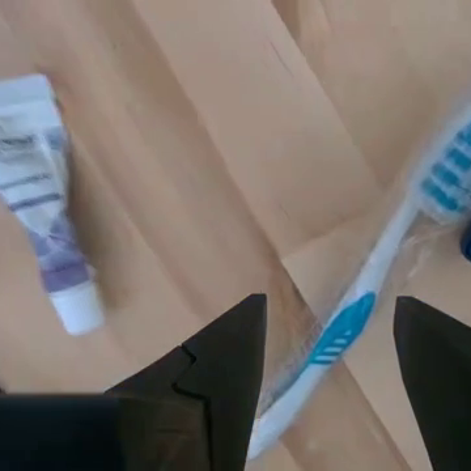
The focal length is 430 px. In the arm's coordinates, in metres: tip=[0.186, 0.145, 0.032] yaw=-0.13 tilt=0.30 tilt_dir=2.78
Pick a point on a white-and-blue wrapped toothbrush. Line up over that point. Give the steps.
White-and-blue wrapped toothbrush: pixel (408, 249)
Going straight down, the gripper lands at: (365, 255)
Offset right in the picture ≈ 0.014 m
Offset up in the picture ≈ 0.003 m
Picture right, in the arm's axes = (cos(yaw), sin(yaw)) = (cos(-0.13), sin(-0.13)) = (0.992, -0.130)
Picture up, in the arm's axes = (-sin(yaw), cos(yaw)) = (0.130, 0.992)
Move = offset right × picture right + offset up × picture up = 0.014 × (0.992, -0.130) + 0.003 × (0.130, 0.992) = (0.014, 0.001) m
Target = tip + move = (0.186, 0.145) + (0.014, 0.001) = (0.200, 0.146) m
Distance to move = √(0.014² + 0.001²) = 0.014 m
Already lined up (within 0.02 m)? 0.014 < 0.02, so yes
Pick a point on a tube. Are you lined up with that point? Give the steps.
Tube: pixel (28, 183)
Going straight down, the gripper lands at: (365, 255)
Offset right in the picture ≈ -0.123 m
Offset up in the picture ≈ 0.022 m
Picture right, in the arm's axes = (cos(yaw), sin(yaw)) = (cos(-0.13), sin(-0.13)) = (0.992, -0.130)
Picture up, in the arm's axes = (-sin(yaw), cos(yaw)) = (0.130, 0.992)
Move = offset right × picture right + offset up × picture up = -0.123 × (0.992, -0.130) + 0.022 × (0.130, 0.992) = (-0.119, 0.038) m
Target = tip + move = (0.186, 0.145) + (-0.119, 0.038) = (0.067, 0.183) m
Distance to move = √((-0.119)² + 0.038²) = 0.125 m
Lined up (within 0.02 m)? 0.125 ≥ 0.02, so no
